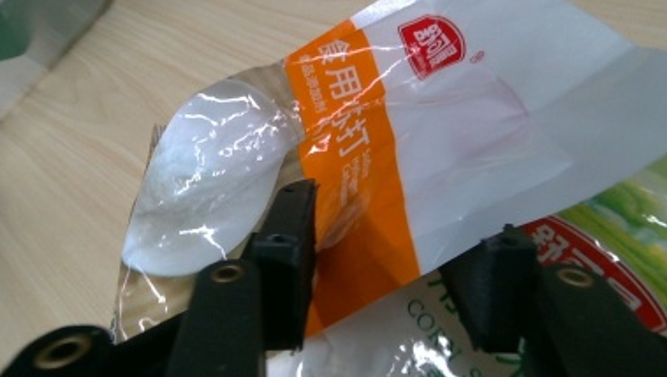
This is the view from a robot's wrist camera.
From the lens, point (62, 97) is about 28.0 centimeters away.
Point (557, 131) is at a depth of 11.1 centimeters.
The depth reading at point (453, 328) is 9.1 centimeters.
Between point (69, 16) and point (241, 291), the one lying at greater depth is point (69, 16).
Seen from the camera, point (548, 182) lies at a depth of 10.1 centimeters.
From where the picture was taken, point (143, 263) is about 14.5 centimeters away.
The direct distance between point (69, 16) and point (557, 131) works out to 33.8 centimeters.
